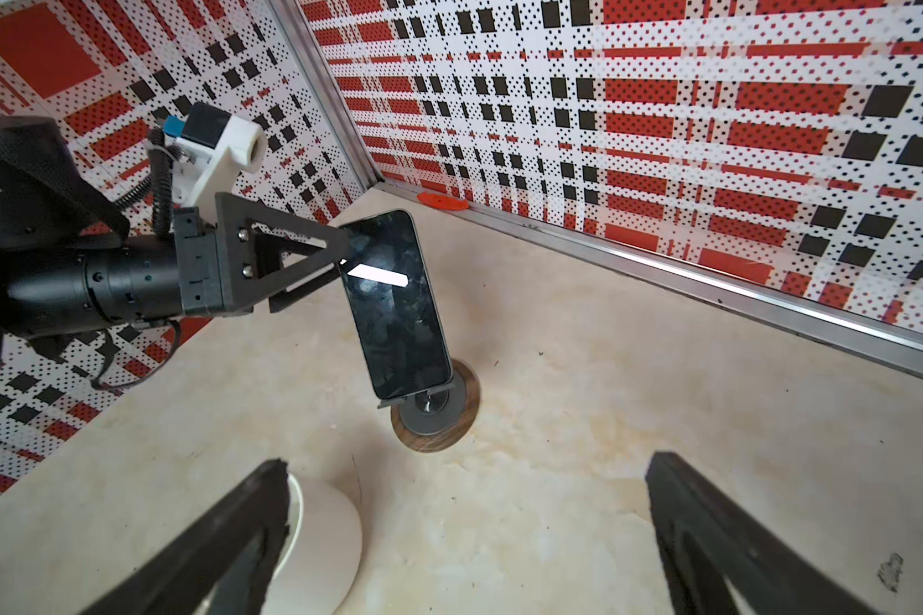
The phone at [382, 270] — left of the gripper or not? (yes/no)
Yes

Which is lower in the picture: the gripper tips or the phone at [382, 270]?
The gripper tips

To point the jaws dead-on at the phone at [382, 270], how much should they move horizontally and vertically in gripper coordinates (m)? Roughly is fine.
0.07 m to the left, then 0.05 m down

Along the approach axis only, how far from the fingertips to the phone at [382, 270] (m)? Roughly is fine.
About 0.22 m

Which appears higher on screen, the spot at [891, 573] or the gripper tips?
The gripper tips

